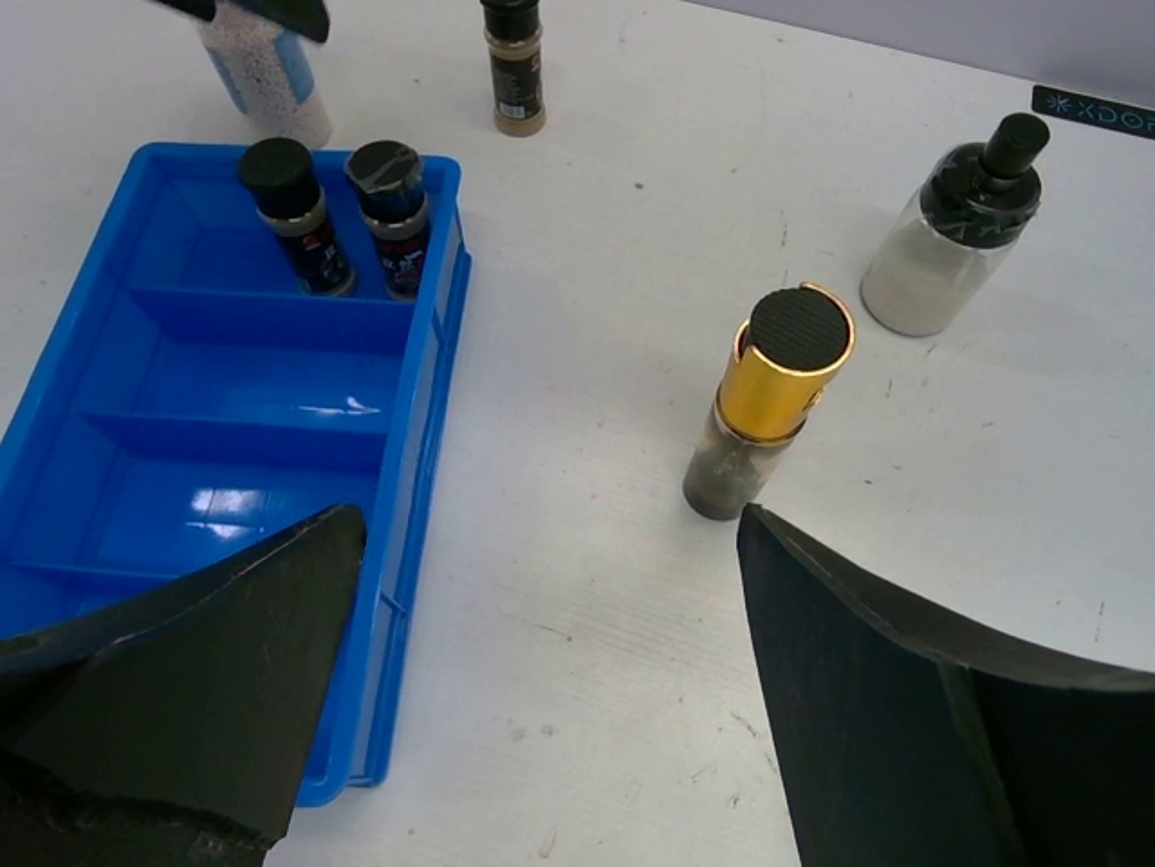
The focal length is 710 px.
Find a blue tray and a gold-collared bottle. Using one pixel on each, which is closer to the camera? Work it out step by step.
Blue tray: pixel (130, 488), depth ≈ 41.4 cm
Gold-collared bottle: pixel (791, 347), depth ≈ 26.5 cm
Compare the depths: 26.5 < 41.4
Answer: gold-collared bottle
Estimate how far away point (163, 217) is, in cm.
43.7
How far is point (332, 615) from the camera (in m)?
0.14
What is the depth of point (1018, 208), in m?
0.38
